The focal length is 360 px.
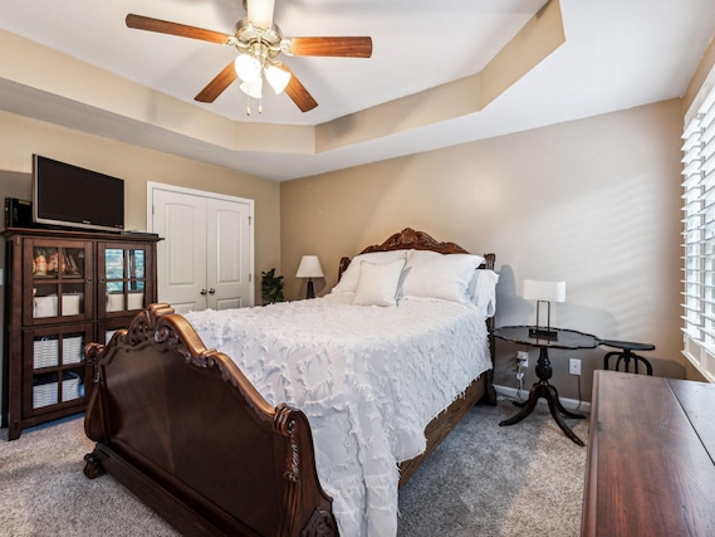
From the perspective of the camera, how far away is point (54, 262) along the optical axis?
8.69ft

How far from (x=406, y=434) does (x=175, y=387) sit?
973 millimetres

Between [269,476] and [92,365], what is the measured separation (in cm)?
139

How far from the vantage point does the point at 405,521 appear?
1.66 metres

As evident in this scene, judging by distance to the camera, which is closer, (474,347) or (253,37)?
(253,37)

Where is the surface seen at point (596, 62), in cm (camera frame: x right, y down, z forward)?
(141, -122, 217)

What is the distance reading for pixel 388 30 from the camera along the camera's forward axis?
2.26 m

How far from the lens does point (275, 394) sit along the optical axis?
135 centimetres

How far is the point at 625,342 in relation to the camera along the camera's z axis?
8.87 ft

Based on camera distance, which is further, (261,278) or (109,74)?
(261,278)

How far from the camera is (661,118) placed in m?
2.70

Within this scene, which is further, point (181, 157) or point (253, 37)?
point (181, 157)

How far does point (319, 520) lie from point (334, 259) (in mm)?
3460

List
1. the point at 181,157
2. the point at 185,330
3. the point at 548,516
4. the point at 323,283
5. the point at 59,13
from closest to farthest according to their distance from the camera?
1. the point at 185,330
2. the point at 548,516
3. the point at 59,13
4. the point at 181,157
5. the point at 323,283

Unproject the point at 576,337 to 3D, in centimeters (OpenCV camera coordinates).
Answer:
(159, 50, 266)

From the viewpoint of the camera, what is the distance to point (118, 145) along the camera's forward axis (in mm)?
3326

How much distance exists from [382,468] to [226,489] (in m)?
0.62

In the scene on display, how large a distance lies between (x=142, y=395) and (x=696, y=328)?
3.06 metres

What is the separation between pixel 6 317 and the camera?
2663mm

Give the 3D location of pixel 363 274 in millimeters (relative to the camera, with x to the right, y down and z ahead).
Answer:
(53, 57, 3160)

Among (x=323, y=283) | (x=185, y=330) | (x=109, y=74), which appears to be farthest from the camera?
(x=323, y=283)

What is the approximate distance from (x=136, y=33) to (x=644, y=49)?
9.87 feet

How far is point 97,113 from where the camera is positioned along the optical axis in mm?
2726
